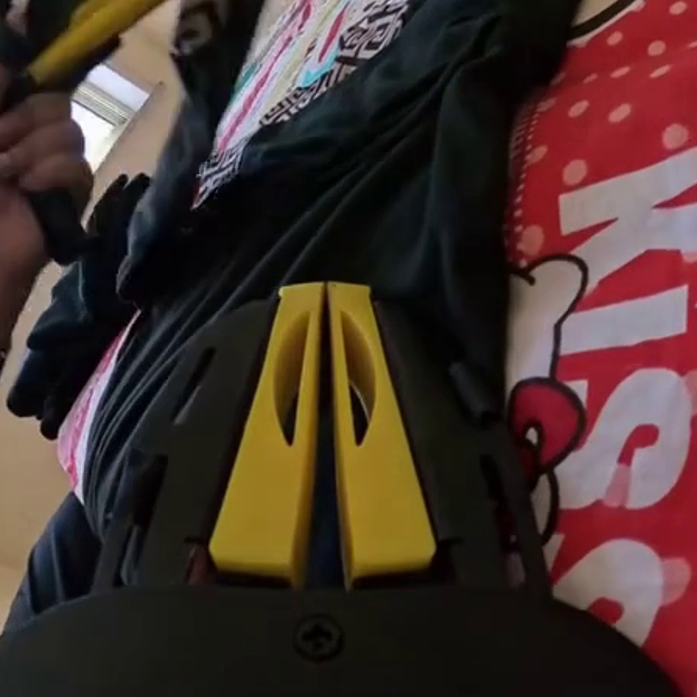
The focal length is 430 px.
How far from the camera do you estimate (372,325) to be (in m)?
0.10

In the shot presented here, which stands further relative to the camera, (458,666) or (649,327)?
(649,327)

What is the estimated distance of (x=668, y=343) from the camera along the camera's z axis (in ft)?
0.22

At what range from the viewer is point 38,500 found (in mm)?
1329

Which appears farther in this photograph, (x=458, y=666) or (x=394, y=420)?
(x=394, y=420)

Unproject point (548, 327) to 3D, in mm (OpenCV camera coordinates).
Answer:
(44, -4, 92)

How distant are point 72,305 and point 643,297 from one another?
0.75 meters

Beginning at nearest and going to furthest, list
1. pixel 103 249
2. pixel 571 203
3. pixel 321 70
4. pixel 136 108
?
1. pixel 571 203
2. pixel 321 70
3. pixel 103 249
4. pixel 136 108

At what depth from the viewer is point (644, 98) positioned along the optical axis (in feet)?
0.31

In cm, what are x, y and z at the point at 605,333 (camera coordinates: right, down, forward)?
(5.2, -0.2, 8.0)

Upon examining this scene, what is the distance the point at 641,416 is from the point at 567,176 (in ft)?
0.23

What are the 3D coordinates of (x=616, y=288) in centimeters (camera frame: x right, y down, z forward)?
(5.6, -1.1, 8.1)

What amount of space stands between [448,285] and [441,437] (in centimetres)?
4.3

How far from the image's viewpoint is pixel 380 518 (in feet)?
0.22

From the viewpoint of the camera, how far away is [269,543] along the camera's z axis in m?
0.06

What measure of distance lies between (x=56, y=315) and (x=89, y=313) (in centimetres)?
11.8

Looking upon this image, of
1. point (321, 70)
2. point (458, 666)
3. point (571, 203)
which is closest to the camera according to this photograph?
point (458, 666)

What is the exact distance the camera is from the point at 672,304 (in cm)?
7.0

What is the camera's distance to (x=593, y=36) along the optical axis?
12.6cm

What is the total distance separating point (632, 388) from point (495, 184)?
0.07m

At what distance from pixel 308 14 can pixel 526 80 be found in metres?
1.01

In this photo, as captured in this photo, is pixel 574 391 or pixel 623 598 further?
pixel 574 391

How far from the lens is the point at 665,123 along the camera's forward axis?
85 millimetres
